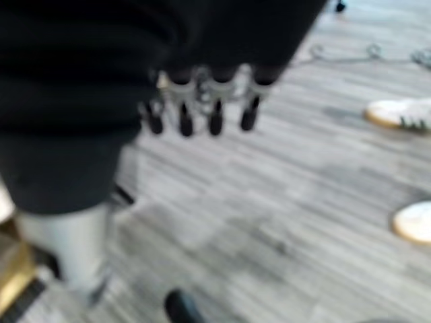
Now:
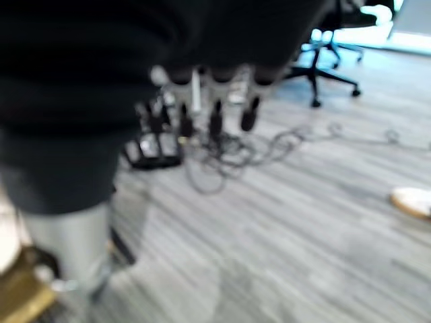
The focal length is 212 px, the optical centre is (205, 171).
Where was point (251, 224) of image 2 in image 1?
[234, 156]
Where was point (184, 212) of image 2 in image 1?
[172, 155]
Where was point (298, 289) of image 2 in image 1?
[276, 201]
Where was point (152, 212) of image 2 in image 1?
[143, 160]
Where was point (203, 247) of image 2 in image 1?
[193, 182]
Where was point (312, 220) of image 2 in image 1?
[290, 144]
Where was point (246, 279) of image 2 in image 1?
[232, 201]
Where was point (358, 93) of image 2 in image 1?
[342, 7]
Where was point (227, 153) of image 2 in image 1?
[208, 92]
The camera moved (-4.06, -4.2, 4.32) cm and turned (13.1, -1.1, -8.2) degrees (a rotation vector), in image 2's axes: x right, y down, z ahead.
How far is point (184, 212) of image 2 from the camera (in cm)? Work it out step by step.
Same point in image 1: (172, 155)
Lens distortion: small
With the camera's turn undone = (172, 155) rotated by (-13.1, 1.1, 8.2) degrees = (175, 199)
Shift in y = 199 − 212 = -13 px
Pixels from centre = 199 − 171 = 28 px
Depth = (focal length × move down − pixels from centre × move ahead) / shift = (212 × (-4.2) − 28 × 4.32) / (-13) = (-890.4 − 120.96) / (-13) = -1011.36 / (-13) = 77.8 cm
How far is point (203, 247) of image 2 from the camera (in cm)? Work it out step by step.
Same point in image 1: (193, 182)
Lens distortion: small
With the camera's turn undone = (193, 182) rotated by (-13.1, 1.1, 8.2) degrees = (192, 230)
Shift in y = 230 − 247 = -17 px
Pixels from centre = 230 − 171 = 59 px
Depth = (focal length × move down − pixels from centre × move ahead) / shift = (212 × (-4.2) − 59 × 4.32) / (-17) = (-890.4 − 254.88) / (-17) = -1145.28 / (-17) = 67.4 cm
